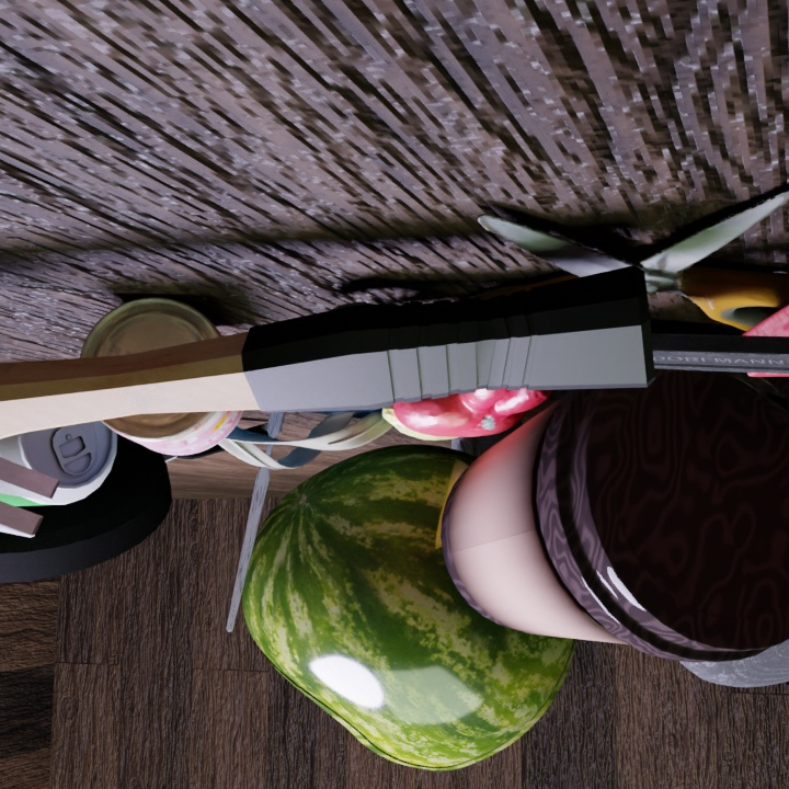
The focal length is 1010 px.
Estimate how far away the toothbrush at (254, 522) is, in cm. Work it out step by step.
Edges: (277, 413), (231, 632)
True size across the line of sight ≈ 16.7 cm
Size in pixels = √((277 - 231)² + (632 - 413)²) = 224 px
Depth = focal length × true size / size in pixels = 1010 × 16.7 / 224 = 75.3 cm
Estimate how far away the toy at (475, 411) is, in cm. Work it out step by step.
Edges: (383, 415), (547, 396)
True size across the line of sight ≈ 10.6 cm
Size in pixels = √((547 - 383)² + (415 - 396)²) = 165 px
Depth = focal length × true size / size in pixels = 1010 × 10.6 / 165 = 64.9 cm
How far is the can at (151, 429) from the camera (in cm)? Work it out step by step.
Edges: (134, 299), (190, 456)
True size across the line of sight ≈ 8.0 cm
Size in pixels = √((190 - 134)² + (456 - 299)²) = 167 px
Depth = focal length × true size / size in pixels = 1010 × 8.0 / 167 = 48.4 cm
